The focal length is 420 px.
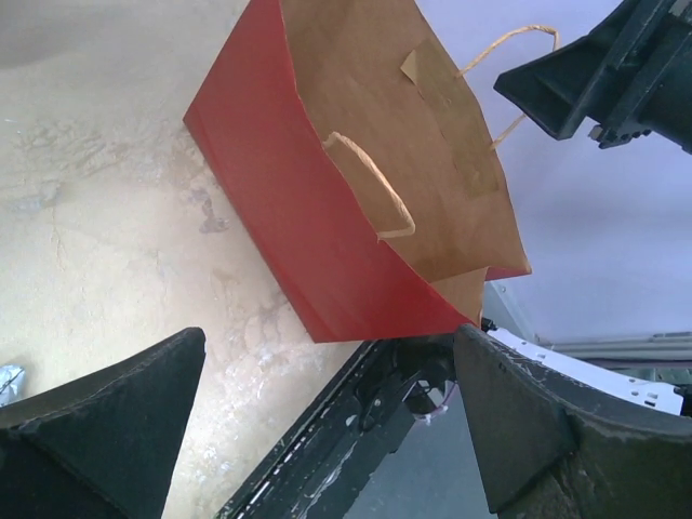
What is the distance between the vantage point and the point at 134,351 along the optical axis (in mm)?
421

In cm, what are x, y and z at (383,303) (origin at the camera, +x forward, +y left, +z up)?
(37.1, -2.8, -3.5)

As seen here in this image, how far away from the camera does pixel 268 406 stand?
49.4cm

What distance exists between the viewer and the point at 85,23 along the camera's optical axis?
44.9 centimetres

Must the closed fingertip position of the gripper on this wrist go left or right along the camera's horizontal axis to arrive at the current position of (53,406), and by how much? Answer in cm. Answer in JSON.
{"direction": "left", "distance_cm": 5.0}

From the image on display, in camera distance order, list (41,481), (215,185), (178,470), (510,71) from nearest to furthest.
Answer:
(41,481) → (510,71) → (178,470) → (215,185)

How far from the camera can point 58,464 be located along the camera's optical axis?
7.3 centimetres

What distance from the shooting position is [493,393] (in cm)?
10.8

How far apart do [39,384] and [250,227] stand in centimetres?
25.3

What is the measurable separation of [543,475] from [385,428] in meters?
0.528

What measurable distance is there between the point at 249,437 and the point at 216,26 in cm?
51.3

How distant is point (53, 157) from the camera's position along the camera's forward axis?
16.09 inches

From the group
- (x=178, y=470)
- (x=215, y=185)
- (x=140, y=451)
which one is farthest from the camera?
(x=215, y=185)

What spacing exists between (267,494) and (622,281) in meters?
0.597

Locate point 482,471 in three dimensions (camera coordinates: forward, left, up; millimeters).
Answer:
(118, -37, -59)

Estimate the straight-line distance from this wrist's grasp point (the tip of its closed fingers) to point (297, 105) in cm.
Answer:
20.2

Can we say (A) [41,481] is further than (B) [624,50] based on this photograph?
No

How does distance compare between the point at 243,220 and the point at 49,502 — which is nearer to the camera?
the point at 49,502

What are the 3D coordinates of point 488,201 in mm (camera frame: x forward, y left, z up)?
(397, -129, 58)

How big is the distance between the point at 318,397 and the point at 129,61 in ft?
1.490

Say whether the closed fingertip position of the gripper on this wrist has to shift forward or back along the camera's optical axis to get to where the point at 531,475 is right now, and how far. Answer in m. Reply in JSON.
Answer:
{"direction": "back", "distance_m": 0.061}

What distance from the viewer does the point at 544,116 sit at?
0.302m

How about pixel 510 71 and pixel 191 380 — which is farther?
pixel 510 71

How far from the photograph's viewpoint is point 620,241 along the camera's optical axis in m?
0.619

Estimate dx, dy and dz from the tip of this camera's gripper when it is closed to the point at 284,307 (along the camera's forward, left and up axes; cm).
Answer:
(38.2, 7.5, -3.1)

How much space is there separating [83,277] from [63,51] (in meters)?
0.238

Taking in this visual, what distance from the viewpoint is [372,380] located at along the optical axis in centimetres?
57.6
